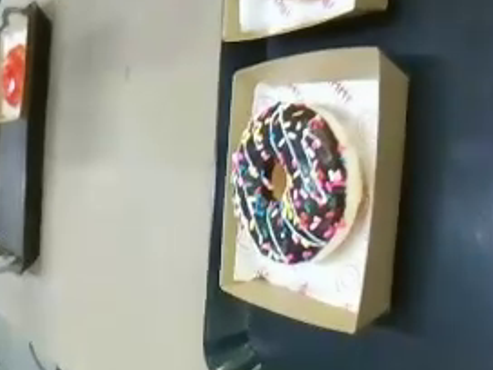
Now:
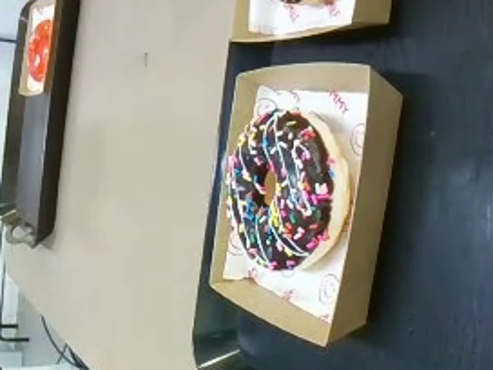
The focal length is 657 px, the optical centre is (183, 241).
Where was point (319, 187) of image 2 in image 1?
[333, 174]
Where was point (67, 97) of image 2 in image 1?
[44, 120]
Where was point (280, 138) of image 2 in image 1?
[287, 130]
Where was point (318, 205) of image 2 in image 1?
[333, 193]
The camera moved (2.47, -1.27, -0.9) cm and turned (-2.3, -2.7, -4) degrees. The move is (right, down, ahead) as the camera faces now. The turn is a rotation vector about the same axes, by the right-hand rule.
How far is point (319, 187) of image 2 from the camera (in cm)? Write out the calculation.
Match in image 1: (333, 174)
Lens distortion: small
Corrected for the turn = (333, 174) rotated by (2.3, 2.7, 4) degrees = (372, 158)
Disparity in x = 372 - 319 = 53 px
Pixels from centre = 372 - 183 = 189 px
Depth = (focal length * move right - pixels from centre * move ahead) / disparity = (657 * 2.47 - 189 * (-0.9)) / 53 = (1622.79 - (-170.1)) / 53 = 1792.89 / 53 = 33.8 cm
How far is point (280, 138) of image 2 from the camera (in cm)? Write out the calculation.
Match in image 1: (287, 130)
Lens distortion: small
Corrected for the turn = (287, 130) rotated by (2.3, 2.7, 4) degrees = (328, 110)
Disparity in x = 328 - 280 = 48 px
Pixels from centre = 328 - 183 = 145 px
Depth = (focal length * move right - pixels from centre * move ahead) / disparity = (657 * 2.47 - 145 * (-0.9)) / 48 = (1622.79 - (-130.5)) / 48 = 1753.29 / 48 = 36.5 cm
